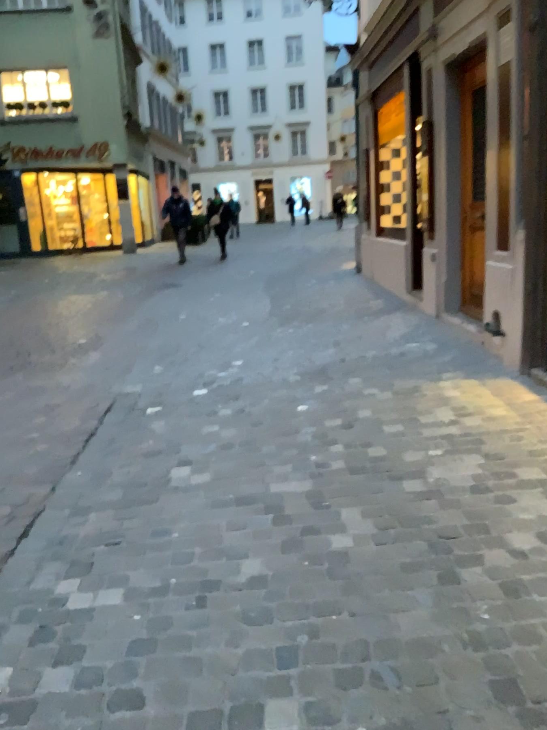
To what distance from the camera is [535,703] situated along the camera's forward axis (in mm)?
1646

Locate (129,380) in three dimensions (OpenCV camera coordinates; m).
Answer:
(-1.06, 0.11, 4.83)

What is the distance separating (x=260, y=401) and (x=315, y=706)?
2.59 metres

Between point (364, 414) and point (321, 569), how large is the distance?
1.61 meters

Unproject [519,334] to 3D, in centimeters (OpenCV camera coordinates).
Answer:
(165, -20, 436)

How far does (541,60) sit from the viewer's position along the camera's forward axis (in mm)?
3878

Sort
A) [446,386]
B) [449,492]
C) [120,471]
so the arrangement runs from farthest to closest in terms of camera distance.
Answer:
[446,386] → [120,471] → [449,492]

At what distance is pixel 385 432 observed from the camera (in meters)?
3.50

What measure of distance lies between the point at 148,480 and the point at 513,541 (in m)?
1.68

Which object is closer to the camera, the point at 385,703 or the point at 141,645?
the point at 385,703

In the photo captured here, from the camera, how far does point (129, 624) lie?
6.87 feet

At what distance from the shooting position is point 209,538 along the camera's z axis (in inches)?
101

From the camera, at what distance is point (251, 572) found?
2.31 meters

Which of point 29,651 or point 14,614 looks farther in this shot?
point 14,614

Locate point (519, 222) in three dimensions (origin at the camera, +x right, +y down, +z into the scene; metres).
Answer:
(1.62, -0.94, 4.25)

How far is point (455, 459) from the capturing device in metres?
3.08

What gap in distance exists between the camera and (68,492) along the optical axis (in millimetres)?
3096

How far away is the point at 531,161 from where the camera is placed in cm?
409

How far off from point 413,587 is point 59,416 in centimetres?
271

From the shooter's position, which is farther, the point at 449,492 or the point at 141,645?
the point at 449,492

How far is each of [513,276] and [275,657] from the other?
3.26 meters

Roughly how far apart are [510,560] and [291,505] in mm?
917

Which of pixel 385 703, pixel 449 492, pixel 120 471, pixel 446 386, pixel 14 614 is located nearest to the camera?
pixel 385 703
